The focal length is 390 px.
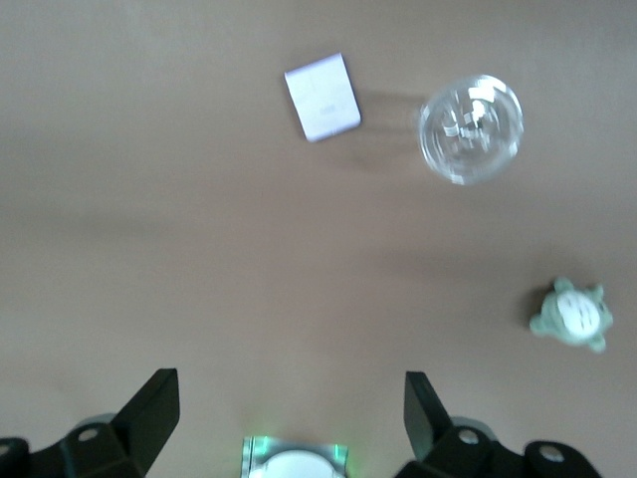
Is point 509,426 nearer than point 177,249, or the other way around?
point 177,249

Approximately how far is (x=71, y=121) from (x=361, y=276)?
454 millimetres

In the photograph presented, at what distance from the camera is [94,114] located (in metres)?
0.502

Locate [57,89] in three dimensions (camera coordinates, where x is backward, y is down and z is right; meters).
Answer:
(-0.491, -0.195, -0.340)

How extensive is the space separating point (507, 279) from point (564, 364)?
0.668 feet

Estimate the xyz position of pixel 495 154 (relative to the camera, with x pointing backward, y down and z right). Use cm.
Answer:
(-37.5, -8.4, 17.0)

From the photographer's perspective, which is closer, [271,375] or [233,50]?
[233,50]

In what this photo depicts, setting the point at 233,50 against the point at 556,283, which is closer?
the point at 233,50

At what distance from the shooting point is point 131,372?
0.657m

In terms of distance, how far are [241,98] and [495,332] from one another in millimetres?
522

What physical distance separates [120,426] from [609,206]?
25.38 inches

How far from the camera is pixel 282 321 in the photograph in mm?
615

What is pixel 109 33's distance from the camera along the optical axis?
46.8 cm

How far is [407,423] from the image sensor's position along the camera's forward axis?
0.468 feet

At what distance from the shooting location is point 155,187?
1.767 feet

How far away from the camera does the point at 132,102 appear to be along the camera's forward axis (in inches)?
19.58

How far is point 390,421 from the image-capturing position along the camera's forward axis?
0.690m

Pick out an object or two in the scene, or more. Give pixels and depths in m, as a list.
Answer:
- small green toy (572, 314): 0.532 m
